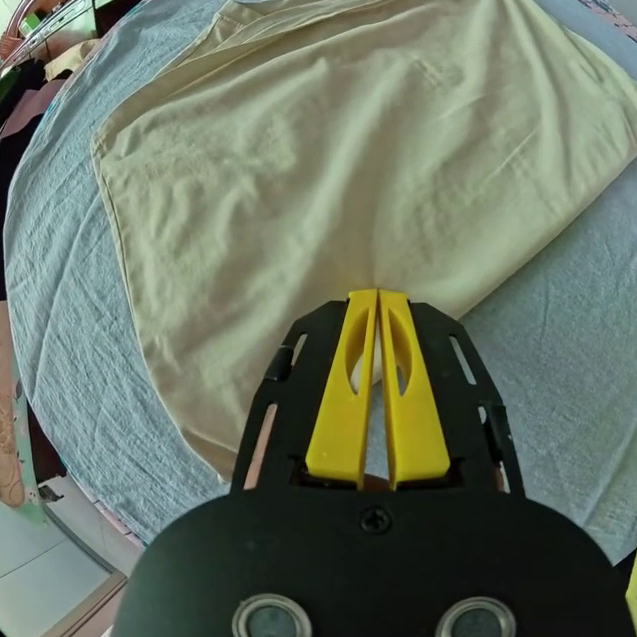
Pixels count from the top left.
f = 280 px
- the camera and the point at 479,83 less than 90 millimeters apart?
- nope
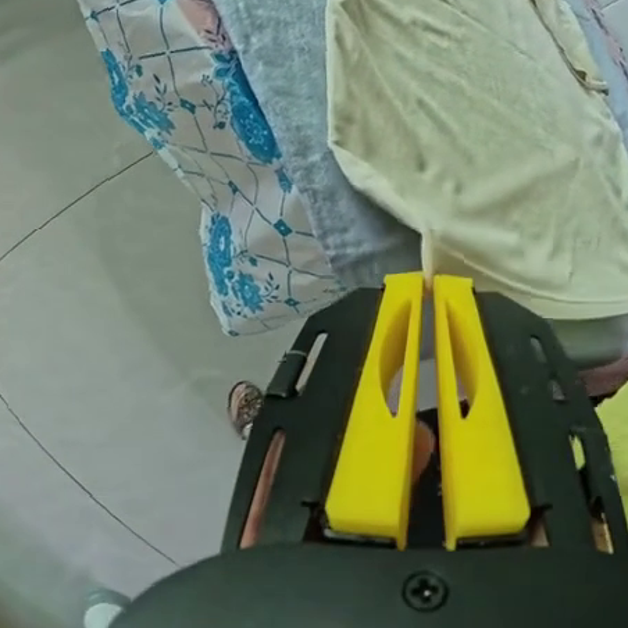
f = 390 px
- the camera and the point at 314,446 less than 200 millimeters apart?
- yep
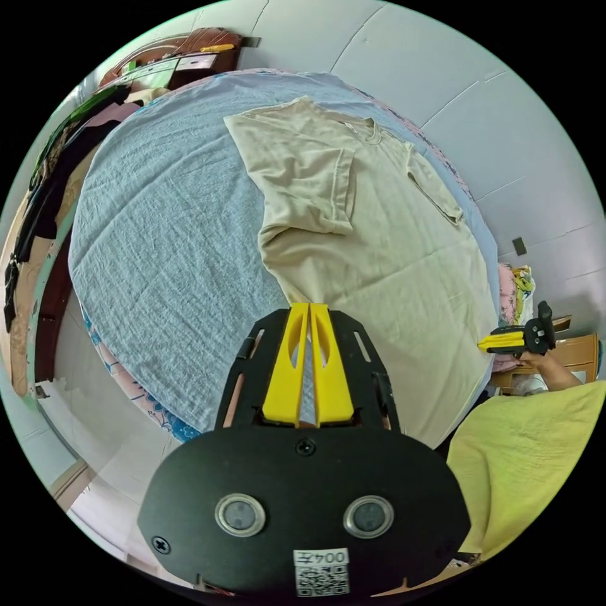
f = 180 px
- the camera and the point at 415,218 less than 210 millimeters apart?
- nope
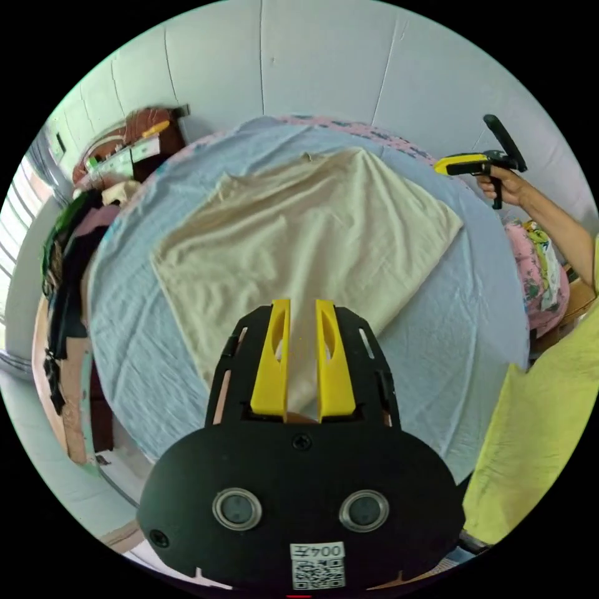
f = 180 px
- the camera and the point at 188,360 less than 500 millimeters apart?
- yep
